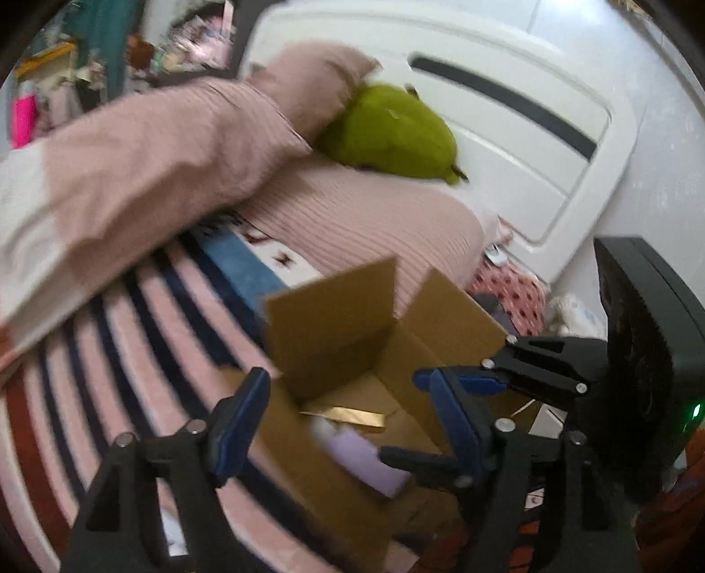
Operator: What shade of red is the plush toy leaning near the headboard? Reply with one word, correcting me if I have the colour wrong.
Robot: Green
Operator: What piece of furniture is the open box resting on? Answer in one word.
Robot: Bed
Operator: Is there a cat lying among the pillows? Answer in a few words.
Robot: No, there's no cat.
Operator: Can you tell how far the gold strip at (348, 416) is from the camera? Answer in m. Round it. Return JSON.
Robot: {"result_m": 0.28}
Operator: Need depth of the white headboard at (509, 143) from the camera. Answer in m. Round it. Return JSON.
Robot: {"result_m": 0.51}
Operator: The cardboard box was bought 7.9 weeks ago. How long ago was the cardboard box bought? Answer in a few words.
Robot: 7.9 weeks ago
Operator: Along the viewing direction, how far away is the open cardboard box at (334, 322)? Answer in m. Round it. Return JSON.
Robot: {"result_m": 0.22}
